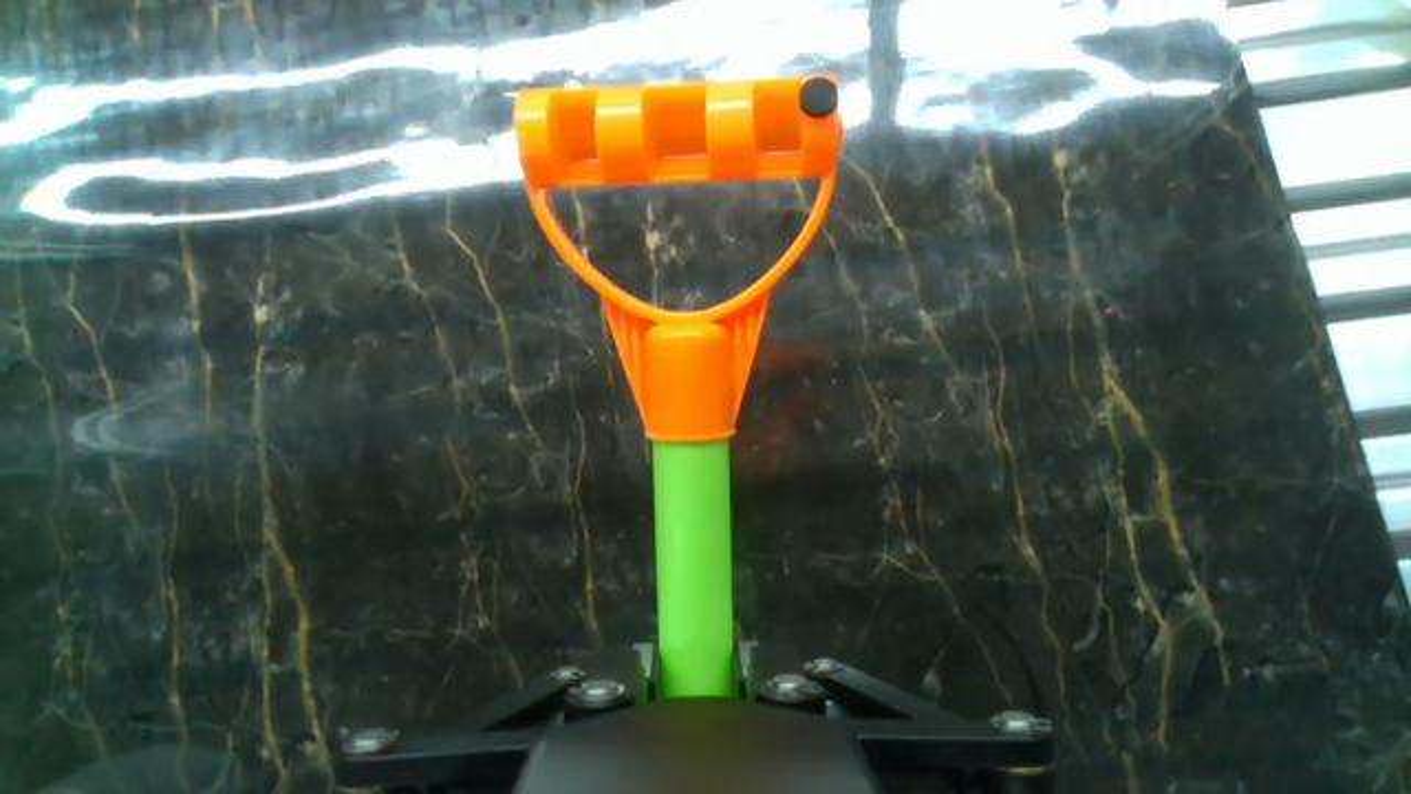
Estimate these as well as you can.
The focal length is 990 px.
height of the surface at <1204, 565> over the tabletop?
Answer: Its height is 0.000 m.
